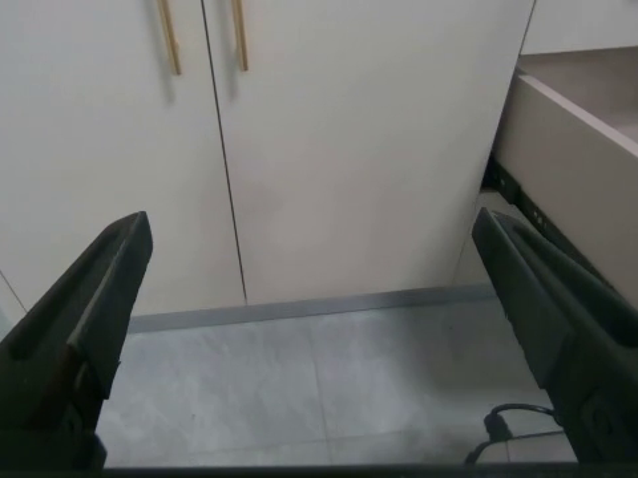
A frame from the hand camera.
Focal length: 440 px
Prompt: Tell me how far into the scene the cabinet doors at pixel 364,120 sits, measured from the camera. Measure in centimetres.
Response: Around 63.6 centimetres.

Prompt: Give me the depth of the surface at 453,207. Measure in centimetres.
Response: Maybe 77.4 centimetres.

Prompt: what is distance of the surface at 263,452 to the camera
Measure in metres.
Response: Maybe 0.740 metres.

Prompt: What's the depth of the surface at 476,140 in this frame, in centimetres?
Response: It's 69.2 centimetres away.

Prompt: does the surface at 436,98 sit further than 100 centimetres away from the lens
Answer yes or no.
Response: no

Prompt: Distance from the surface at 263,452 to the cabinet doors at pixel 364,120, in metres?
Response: Roughly 0.581 metres.

